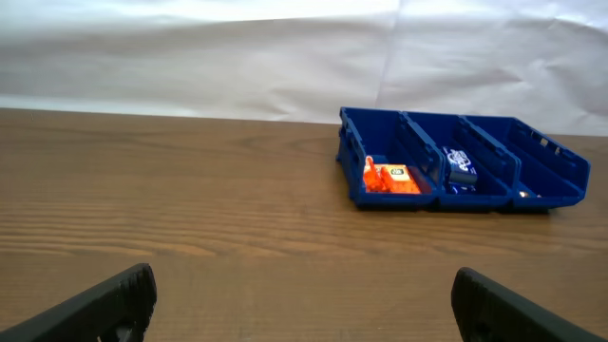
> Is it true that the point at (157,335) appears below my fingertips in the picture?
yes
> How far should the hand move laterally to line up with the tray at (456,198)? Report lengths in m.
right by 0.181
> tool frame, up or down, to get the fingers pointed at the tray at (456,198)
down
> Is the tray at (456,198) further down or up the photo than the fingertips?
up
